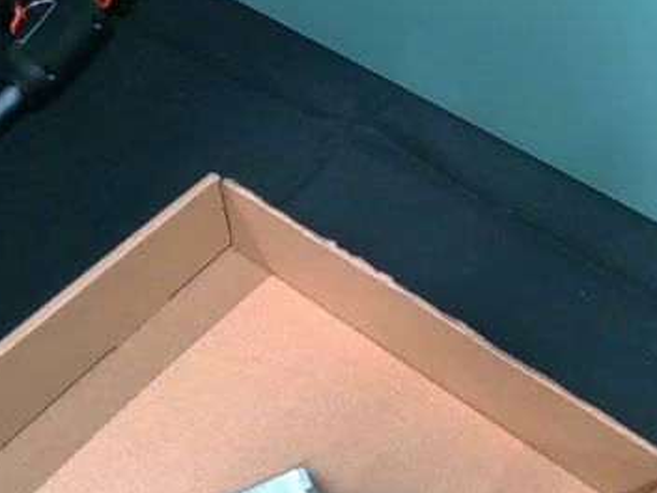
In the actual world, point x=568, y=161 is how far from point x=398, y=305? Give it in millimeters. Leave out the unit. 494
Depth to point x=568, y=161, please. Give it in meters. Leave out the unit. 0.699
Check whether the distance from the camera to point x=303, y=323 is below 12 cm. No.
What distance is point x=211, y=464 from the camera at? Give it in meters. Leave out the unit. 0.253
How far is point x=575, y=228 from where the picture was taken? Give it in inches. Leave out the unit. 12.7
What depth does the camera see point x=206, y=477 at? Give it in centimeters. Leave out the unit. 25.0
